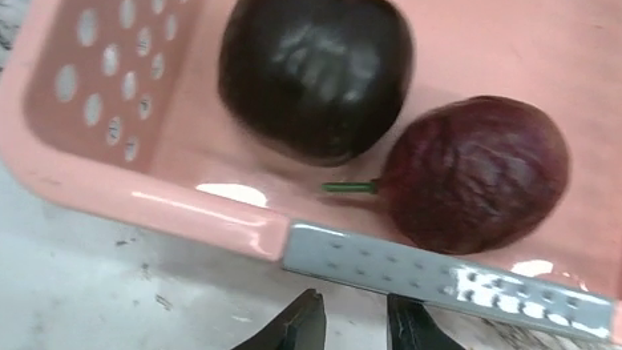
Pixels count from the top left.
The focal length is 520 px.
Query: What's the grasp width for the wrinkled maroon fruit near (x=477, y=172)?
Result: Approximately 5.9 cm.
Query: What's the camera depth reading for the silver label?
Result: Approximately 11.2 cm.
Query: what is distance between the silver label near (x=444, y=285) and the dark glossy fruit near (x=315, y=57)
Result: Approximately 7.9 cm.
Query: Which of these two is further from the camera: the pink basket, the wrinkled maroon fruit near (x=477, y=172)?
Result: The wrinkled maroon fruit.
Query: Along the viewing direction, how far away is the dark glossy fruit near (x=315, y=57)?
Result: Approximately 15.0 cm.
